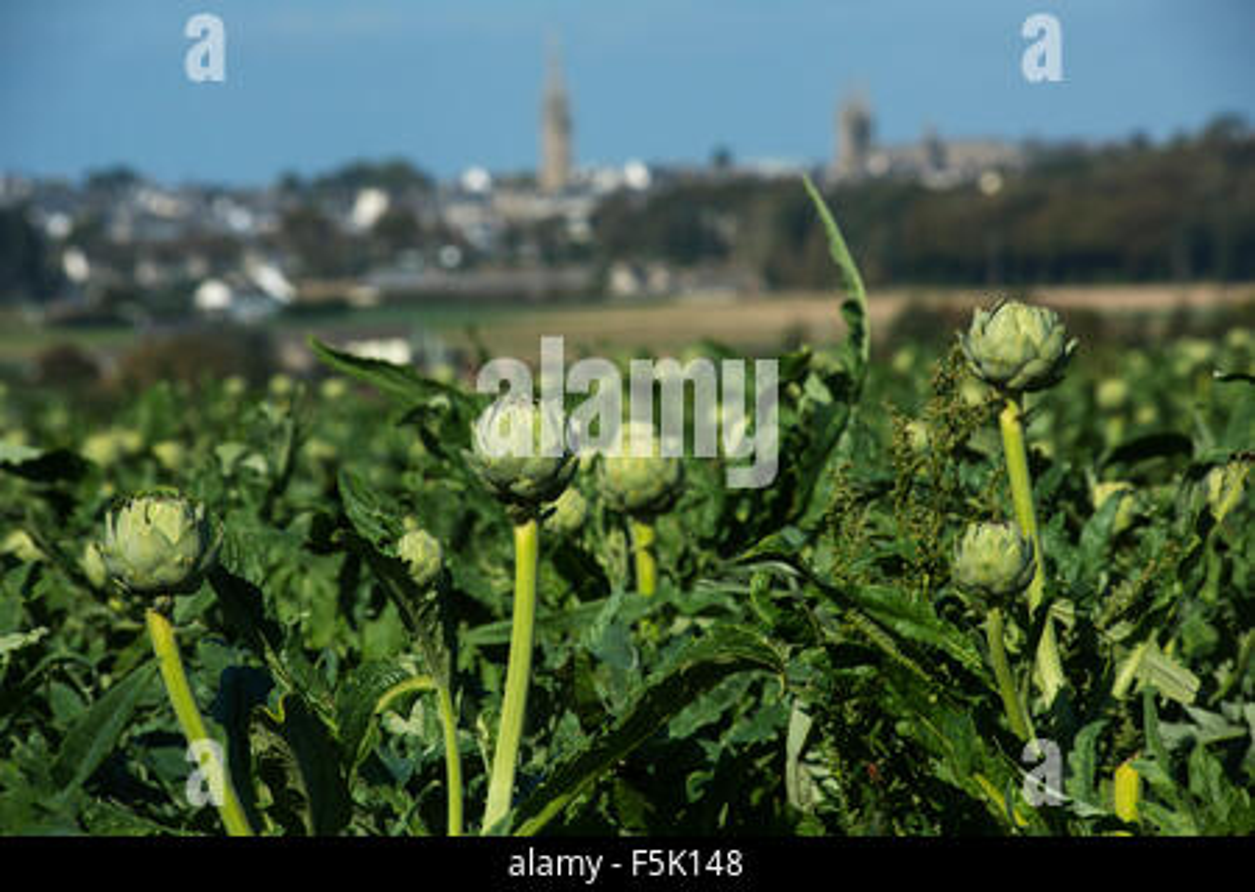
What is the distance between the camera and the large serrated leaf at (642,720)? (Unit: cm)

235.8 centimetres or so.

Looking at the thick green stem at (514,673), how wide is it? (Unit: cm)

roughly 2.1 centimetres

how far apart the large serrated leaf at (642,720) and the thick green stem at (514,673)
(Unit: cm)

I get 12.3 centimetres.

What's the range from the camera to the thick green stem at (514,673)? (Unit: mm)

The depth is 2320 millimetres.

